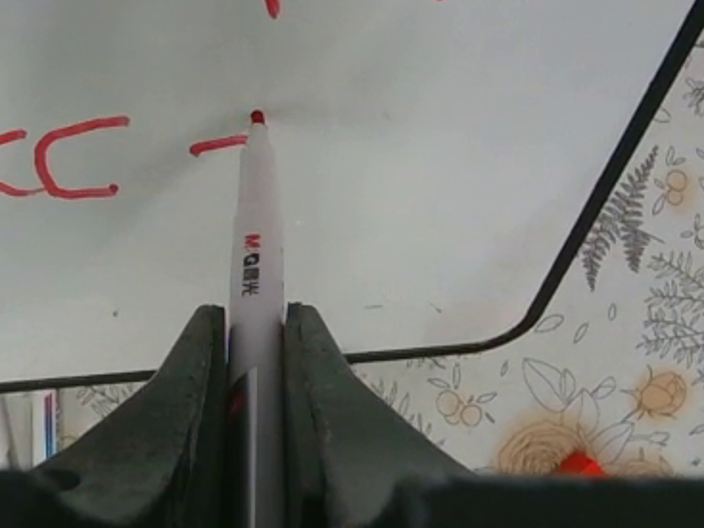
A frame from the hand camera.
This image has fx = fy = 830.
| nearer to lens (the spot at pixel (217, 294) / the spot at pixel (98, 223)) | the spot at pixel (98, 223) |
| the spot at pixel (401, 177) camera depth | 22.0 cm |
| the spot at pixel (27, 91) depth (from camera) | 16.9 cm |
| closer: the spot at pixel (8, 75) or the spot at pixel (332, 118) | the spot at pixel (8, 75) |
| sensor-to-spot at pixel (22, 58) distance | 16.2 cm |
